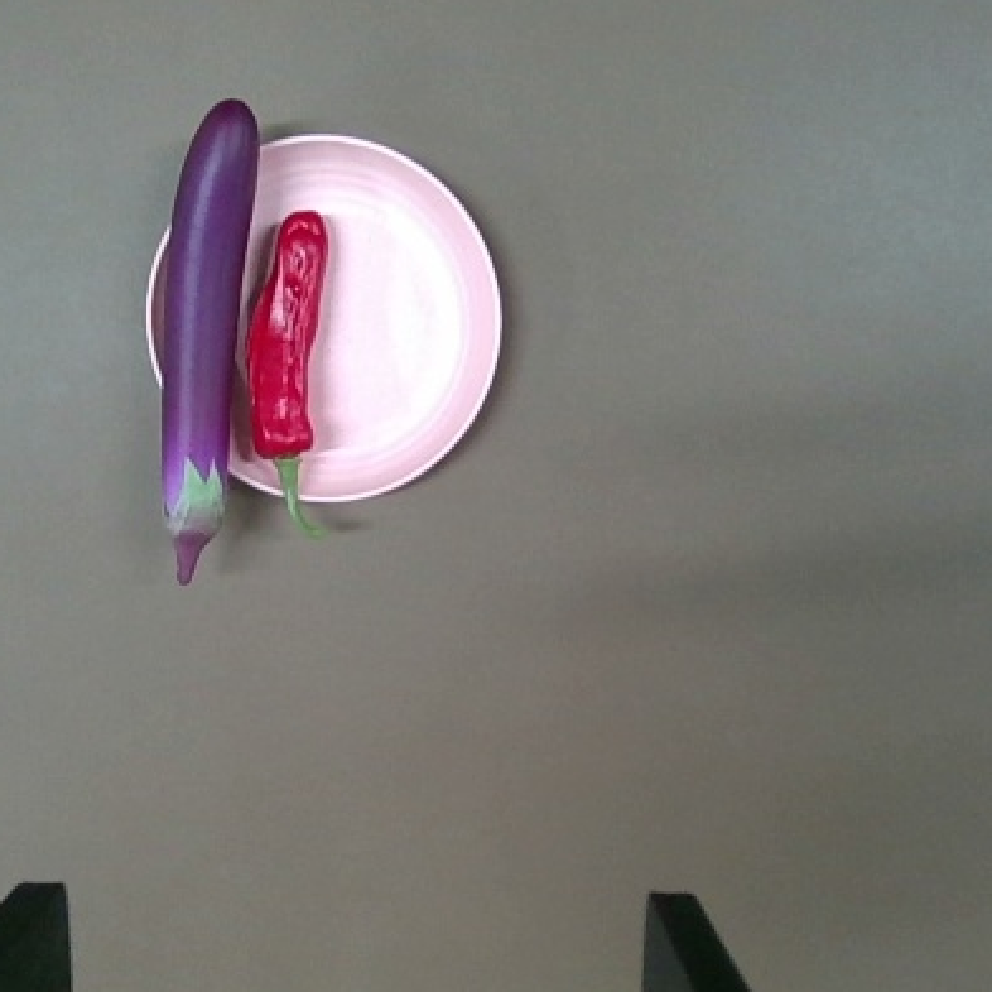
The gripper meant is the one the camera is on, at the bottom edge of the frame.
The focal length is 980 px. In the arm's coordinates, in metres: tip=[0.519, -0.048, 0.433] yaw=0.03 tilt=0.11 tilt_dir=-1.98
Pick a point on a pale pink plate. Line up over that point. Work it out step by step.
Pale pink plate: pixel (407, 342)
Where the gripper would land: (436, 547)
Error right in the picture ≈ -0.014 m
Error up in the picture ≈ 0.121 m
Picture right, in the arm's axes = (cos(yaw), sin(yaw)) = (cos(0.03), sin(0.03)) = (1.000, 0.030)
Picture up, in the arm's axes = (-sin(yaw), cos(yaw)) = (-0.030, 1.000)
Move = error right × picture right + error up × picture up = -0.014 × (1.000, 0.030) + 0.121 × (-0.030, 1.000) = (-0.018, 0.121) m
Goal = tip + move = (0.519, -0.048) + (-0.018, 0.121) = (0.501, 0.073) m
Length of the move = √((-0.018)² + 0.121²) = 0.122 m
Lined up to begin with (within 0.02 m)? 0.122 ≥ 0.02, so no
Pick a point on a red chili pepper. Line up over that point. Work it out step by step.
Red chili pepper: pixel (291, 299)
Where the gripper would land: (436, 547)
Error right in the picture ≈ -0.075 m
Error up in the picture ≈ 0.143 m
Picture right, in the arm's axes = (cos(yaw), sin(yaw)) = (cos(0.03), sin(0.03)) = (1.000, 0.030)
Picture up, in the arm's axes = (-sin(yaw), cos(yaw)) = (-0.030, 1.000)
Move = error right × picture right + error up × picture up = -0.075 × (1.000, 0.030) + 0.143 × (-0.030, 1.000) = (-0.079, 0.141) m
Goal = tip + move = (0.519, -0.048) + (-0.079, 0.141) = (0.440, 0.093) m
Length of the move = √((-0.079)² + 0.141²) = 0.162 m
Lined up to begin with (within 0.02 m)? 0.162 ≥ 0.02, so no
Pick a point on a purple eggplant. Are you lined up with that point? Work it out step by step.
Purple eggplant: pixel (213, 210)
Where the gripper would land: (436, 547)
Error right in the picture ≈ -0.108 m
Error up in the picture ≈ 0.184 m
Picture right, in the arm's axes = (cos(yaw), sin(yaw)) = (cos(0.03), sin(0.03)) = (1.000, 0.030)
Picture up, in the arm's axes = (-sin(yaw), cos(yaw)) = (-0.030, 1.000)
Move = error right × picture right + error up × picture up = -0.108 × (1.000, 0.030) + 0.184 × (-0.030, 1.000) = (-0.114, 0.181) m
Goal = tip + move = (0.519, -0.048) + (-0.114, 0.181) = (0.405, 0.133) m
Length of the move = √((-0.114)² + 0.181²) = 0.214 m
Lined up (within 0.02 m)? 0.214 ≥ 0.02, so no
